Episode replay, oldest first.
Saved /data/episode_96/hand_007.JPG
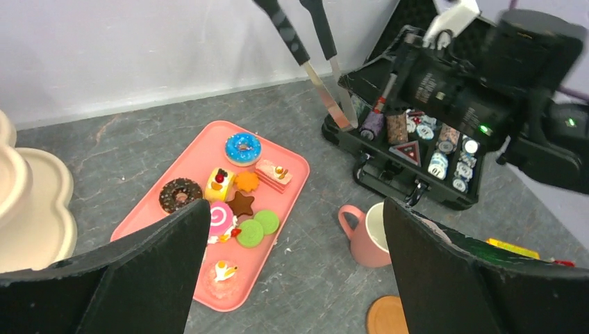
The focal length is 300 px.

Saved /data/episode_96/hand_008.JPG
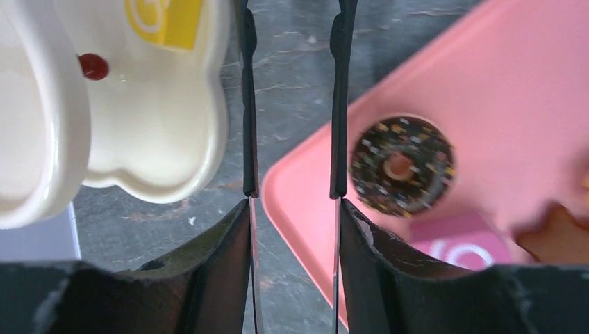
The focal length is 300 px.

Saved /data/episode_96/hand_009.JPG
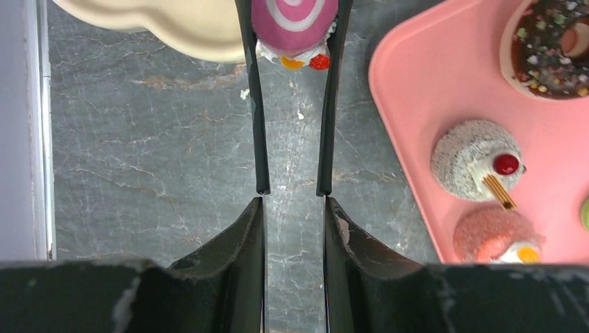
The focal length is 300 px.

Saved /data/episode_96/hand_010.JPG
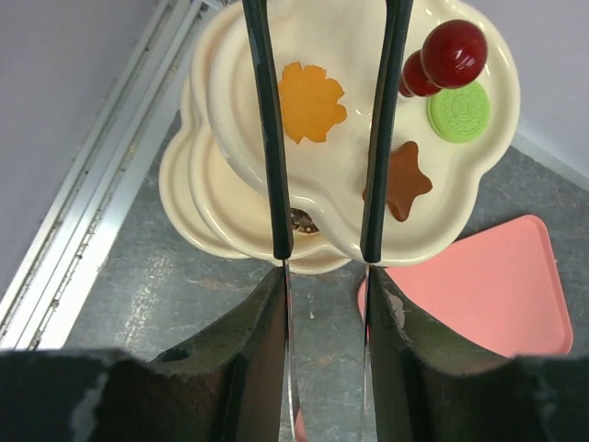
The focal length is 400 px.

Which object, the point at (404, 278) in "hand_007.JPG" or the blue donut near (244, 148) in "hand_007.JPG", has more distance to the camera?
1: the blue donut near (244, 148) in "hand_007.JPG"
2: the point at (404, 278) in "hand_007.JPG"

1

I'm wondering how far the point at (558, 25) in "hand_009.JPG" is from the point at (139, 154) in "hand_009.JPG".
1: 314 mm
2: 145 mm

1

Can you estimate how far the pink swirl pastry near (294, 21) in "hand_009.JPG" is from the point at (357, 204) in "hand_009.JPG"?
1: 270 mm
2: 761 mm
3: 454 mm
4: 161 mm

4

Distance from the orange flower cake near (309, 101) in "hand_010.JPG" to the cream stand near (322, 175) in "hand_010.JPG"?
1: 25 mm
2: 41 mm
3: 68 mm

2

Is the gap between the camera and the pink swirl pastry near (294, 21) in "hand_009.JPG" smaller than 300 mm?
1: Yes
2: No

1

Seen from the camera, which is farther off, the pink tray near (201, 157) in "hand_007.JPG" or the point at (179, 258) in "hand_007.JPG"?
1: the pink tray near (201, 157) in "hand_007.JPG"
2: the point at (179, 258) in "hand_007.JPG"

1

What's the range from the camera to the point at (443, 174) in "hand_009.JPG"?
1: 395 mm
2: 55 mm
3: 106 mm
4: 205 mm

4

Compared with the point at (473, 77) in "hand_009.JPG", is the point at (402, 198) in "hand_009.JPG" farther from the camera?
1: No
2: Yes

2

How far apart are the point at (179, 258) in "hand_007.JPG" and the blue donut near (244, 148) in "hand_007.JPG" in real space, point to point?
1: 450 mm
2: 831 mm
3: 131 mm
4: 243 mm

1

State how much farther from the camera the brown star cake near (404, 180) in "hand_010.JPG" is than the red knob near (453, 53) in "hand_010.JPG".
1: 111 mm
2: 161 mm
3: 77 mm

3

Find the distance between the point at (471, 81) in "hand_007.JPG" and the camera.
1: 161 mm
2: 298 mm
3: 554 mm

2

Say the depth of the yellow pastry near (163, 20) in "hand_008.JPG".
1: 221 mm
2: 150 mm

1

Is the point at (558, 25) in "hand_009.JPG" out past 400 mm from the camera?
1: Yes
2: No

2

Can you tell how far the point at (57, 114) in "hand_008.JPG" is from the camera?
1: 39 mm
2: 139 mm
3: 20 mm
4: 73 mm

2

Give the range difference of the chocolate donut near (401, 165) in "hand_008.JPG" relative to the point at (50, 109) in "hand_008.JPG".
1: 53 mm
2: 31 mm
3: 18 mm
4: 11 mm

1

